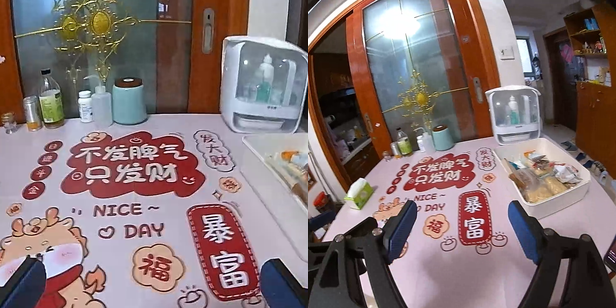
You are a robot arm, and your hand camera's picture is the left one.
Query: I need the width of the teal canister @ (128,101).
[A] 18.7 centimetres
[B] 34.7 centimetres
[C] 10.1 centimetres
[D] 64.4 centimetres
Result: [C] 10.1 centimetres
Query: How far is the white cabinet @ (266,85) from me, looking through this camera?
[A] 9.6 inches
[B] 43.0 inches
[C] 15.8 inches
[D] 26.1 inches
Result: [D] 26.1 inches
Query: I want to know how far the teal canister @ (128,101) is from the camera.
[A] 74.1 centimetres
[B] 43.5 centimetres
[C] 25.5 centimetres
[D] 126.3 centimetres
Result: [A] 74.1 centimetres
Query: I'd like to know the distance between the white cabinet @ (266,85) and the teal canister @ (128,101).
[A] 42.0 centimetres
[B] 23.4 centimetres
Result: [A] 42.0 centimetres
